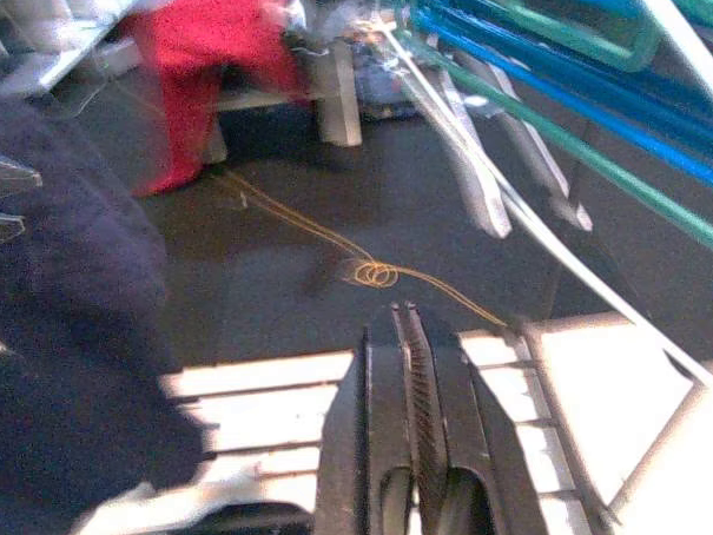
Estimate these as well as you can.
Q1. what depth is the surface at column 568, row 464 at
A1. Approx. 755 millimetres.

Q2. what depth is the surface at column 446, row 431 at
A2. Approx. 73 millimetres.

Q3. what depth is the surface at column 672, row 503 at
A3. Approx. 712 millimetres.

Q4. what depth is the surface at column 687, row 513 at
A4. Approx. 704 millimetres.

Q5. what depth is the surface at column 569, row 450 at
A5. Approx. 771 millimetres.

Q6. what depth is the surface at column 237, row 486 at
A6. Approx. 811 millimetres.

Q7. What's the camera depth reading for the surface at column 687, row 509?
A7. Approx. 707 millimetres.

